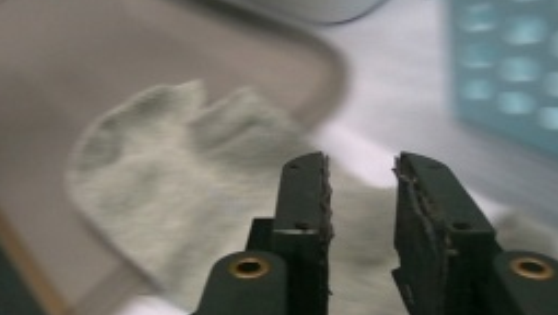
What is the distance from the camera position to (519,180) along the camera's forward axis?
0.534ft

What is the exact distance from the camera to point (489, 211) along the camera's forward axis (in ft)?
0.52

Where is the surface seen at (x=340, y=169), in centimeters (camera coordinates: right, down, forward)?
(2.5, 0.5, 18.8)

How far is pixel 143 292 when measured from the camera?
17.5 cm

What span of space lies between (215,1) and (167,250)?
0.575ft

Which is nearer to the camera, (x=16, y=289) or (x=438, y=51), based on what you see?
(x=16, y=289)

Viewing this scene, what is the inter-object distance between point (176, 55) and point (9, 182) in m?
0.10

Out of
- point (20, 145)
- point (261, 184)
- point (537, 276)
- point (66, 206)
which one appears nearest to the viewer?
point (537, 276)

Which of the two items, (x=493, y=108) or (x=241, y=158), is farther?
(x=241, y=158)

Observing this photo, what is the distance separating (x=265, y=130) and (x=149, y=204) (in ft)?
0.18

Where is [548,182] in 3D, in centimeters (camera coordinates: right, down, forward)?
(9.5, 0.9, 15.9)

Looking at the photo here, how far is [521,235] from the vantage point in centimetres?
14.9

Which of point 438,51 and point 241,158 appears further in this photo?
point 438,51

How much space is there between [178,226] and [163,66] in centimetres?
11.2

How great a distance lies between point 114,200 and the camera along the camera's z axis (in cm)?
20.4

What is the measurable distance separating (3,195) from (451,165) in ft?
0.65

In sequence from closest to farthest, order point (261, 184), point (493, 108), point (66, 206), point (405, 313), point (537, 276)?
point (537, 276), point (405, 313), point (493, 108), point (261, 184), point (66, 206)

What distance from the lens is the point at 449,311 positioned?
7.5 centimetres

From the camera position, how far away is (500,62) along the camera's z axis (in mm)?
150

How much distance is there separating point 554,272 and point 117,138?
0.19m

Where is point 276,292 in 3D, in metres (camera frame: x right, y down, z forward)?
(0.000, 0.018, 0.065)

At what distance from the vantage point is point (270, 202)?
0.606ft

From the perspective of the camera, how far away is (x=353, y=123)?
20.3 cm
